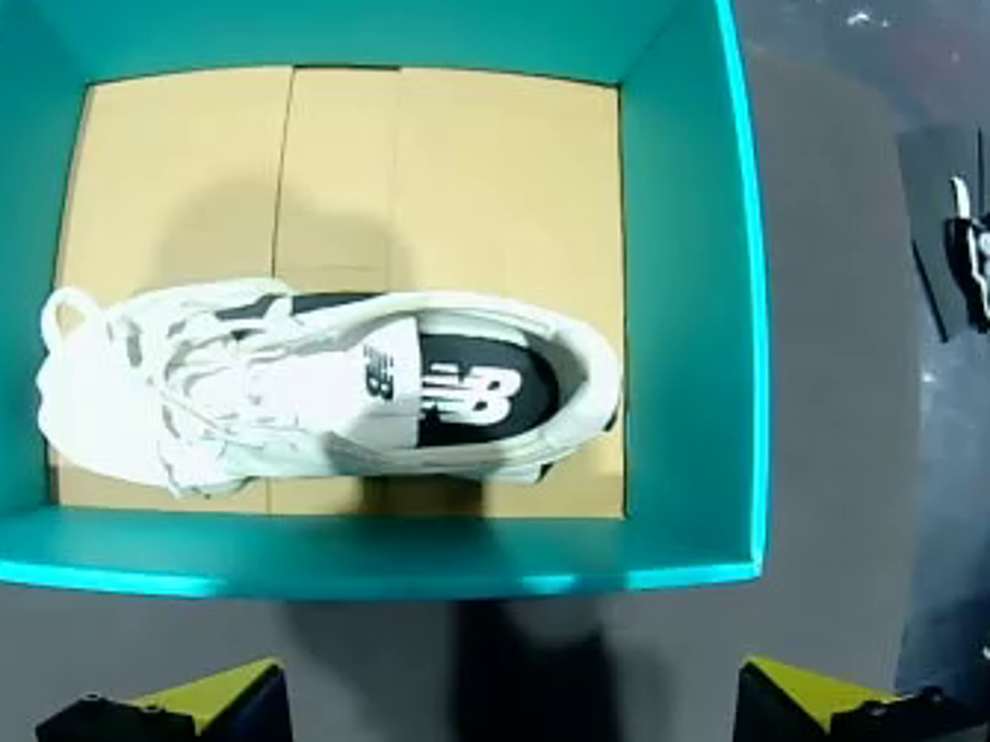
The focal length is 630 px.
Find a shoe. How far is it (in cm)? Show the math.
Position in the image: (199, 388)
Endpoints: (329, 297), (329, 474)
Span in the image = 474 - 297 = 177 px
True span ~ 7.3 cm
Depth = focal length * true span / span in the image = 630 * 7.3 / 177 = 26.0 cm
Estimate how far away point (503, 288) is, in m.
0.358
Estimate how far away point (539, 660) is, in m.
0.375
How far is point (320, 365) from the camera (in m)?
0.246
